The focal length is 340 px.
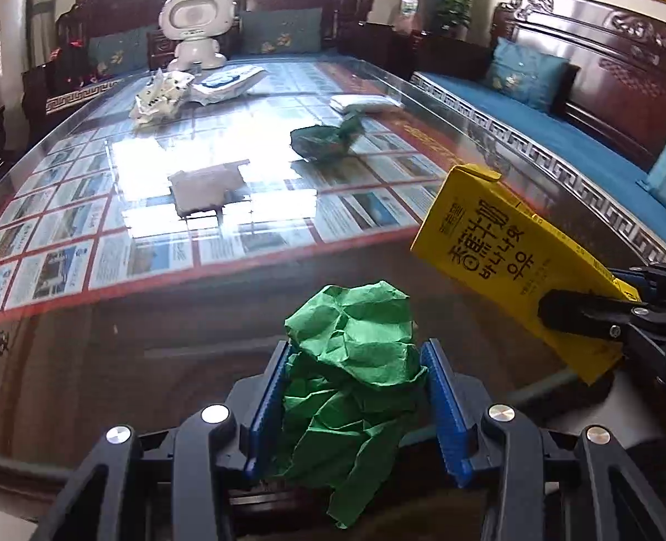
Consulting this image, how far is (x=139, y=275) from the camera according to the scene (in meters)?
0.243

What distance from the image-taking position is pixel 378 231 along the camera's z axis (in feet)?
1.000

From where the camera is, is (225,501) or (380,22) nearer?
(225,501)

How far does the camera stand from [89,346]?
18.9 cm

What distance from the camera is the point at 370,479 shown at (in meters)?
0.094

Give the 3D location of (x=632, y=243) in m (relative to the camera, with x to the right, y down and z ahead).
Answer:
(0.725, -0.062, 0.587)

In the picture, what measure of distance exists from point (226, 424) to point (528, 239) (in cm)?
13.1

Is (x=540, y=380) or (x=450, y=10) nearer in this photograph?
(x=540, y=380)

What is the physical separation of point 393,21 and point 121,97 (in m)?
1.830

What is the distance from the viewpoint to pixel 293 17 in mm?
1682

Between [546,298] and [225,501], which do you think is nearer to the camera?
[225,501]

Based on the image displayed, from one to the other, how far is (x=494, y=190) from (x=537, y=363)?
0.143 m

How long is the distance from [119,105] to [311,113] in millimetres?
522

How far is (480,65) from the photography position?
152.0 centimetres

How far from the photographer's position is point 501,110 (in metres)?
1.109

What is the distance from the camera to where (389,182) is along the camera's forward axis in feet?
1.237

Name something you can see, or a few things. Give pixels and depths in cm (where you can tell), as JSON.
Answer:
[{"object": "glass-topped table", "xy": [135, 316]}, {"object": "carton", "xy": [510, 255], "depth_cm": 13.4}, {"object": "crumpled green paper ball", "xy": [356, 371], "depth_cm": 9.9}]

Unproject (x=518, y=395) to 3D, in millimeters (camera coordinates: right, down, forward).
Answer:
(118, 82, 184)
